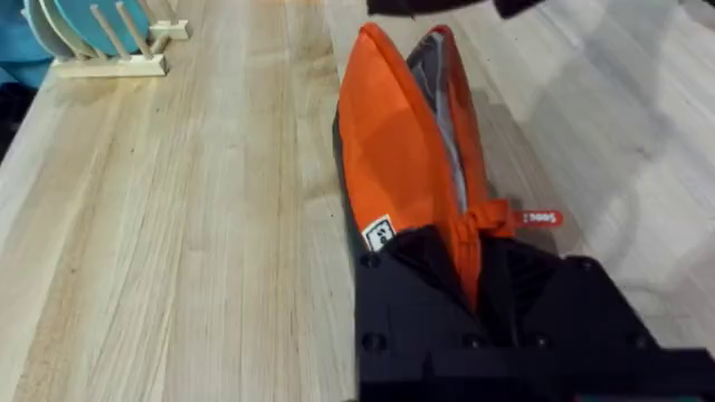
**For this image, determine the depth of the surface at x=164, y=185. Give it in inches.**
around 13.0 inches

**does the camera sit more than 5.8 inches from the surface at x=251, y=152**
yes

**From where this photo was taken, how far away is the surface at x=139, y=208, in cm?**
around 32.0 centimetres

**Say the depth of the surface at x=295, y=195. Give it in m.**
around 0.312 metres

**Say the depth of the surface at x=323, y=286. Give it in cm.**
around 26.4 centimetres

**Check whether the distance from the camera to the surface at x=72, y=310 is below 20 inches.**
yes

